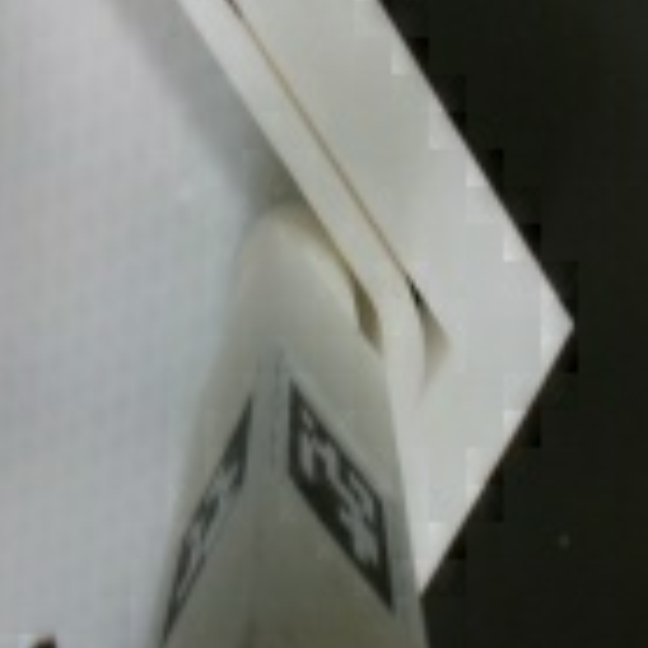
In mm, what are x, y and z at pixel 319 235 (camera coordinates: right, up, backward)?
(-1, 12, -176)

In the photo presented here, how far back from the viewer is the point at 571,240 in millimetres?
200

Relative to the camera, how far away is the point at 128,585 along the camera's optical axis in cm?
21.1

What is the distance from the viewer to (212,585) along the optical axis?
9.4 cm

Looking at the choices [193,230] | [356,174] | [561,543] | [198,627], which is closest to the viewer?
[198,627]

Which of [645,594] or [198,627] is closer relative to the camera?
[198,627]

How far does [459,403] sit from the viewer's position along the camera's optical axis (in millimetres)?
176

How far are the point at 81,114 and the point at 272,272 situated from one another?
6.6 cm

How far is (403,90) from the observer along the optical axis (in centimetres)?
16.3

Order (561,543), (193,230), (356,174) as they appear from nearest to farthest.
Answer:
(356,174)
(193,230)
(561,543)

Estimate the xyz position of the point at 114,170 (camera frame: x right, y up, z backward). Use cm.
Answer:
(-5.4, 2.2, -19.1)

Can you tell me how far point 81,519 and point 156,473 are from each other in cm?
2.3

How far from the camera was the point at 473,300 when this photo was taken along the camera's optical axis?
17.2 cm

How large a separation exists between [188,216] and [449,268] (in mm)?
70

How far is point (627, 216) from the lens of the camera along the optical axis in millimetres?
199

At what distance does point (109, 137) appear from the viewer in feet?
0.624

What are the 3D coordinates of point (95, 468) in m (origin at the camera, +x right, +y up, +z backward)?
(-0.064, -0.023, -0.205)

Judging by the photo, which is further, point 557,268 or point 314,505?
point 557,268

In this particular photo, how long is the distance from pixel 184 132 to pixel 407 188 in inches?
2.40

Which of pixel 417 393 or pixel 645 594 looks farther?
pixel 645 594

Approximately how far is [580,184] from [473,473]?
56 millimetres

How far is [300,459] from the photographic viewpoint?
10.8 cm
